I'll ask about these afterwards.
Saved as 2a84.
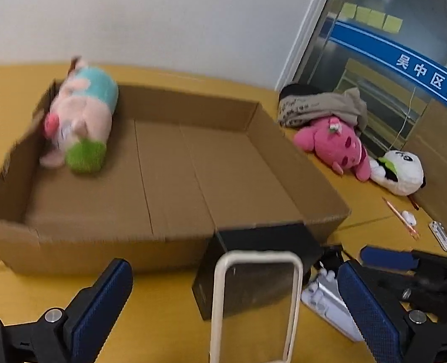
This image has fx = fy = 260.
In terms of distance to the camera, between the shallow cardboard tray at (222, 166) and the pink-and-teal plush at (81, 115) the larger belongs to the shallow cardboard tray.
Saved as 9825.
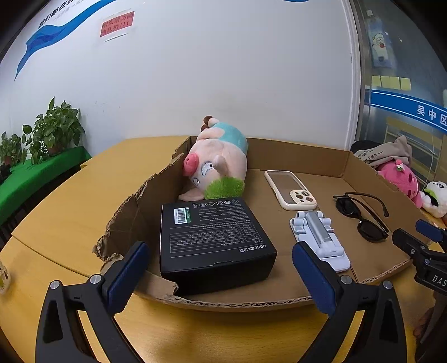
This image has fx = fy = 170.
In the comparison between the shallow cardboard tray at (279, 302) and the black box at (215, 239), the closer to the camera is the shallow cardboard tray.
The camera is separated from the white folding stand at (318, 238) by 185 millimeters.
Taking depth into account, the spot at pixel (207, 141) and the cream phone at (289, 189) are 181 millimeters apart.
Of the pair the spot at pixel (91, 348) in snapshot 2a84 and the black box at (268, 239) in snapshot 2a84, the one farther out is the black box at (268, 239) in snapshot 2a84.
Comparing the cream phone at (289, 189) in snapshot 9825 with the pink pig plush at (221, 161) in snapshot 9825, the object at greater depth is the cream phone.
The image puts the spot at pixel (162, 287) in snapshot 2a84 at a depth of 250 millimeters.
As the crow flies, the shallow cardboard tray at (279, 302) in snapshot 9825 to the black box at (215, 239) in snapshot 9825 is 77 millimeters.
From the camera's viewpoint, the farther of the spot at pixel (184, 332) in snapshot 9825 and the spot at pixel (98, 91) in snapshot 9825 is the spot at pixel (98, 91) in snapshot 9825.
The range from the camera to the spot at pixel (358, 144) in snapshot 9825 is 648 millimeters.
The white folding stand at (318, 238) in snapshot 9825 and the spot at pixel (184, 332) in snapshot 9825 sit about 183 millimeters from each other.
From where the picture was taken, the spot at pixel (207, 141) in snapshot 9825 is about 258 millimeters away.
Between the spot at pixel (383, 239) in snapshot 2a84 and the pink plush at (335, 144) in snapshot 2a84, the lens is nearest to the spot at pixel (383, 239) in snapshot 2a84.
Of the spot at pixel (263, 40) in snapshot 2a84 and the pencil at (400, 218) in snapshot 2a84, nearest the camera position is the pencil at (400, 218) in snapshot 2a84.
